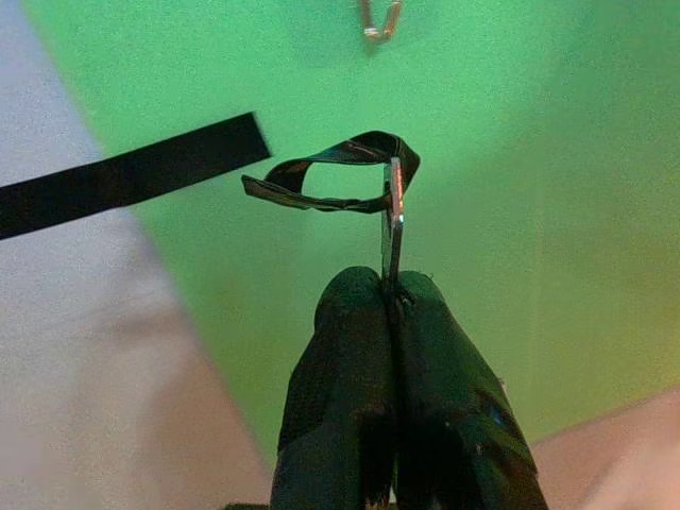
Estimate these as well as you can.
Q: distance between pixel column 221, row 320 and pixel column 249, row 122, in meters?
About 0.075 meters apart.
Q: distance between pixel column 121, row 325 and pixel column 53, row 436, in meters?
About 0.058 meters apart.
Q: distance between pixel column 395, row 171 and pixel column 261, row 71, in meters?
About 0.077 meters apart.
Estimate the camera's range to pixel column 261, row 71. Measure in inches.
That's 5.5 inches.
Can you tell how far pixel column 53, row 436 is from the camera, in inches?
About 6.7 inches.
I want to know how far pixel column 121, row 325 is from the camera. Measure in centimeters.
Around 15.9 centimeters.
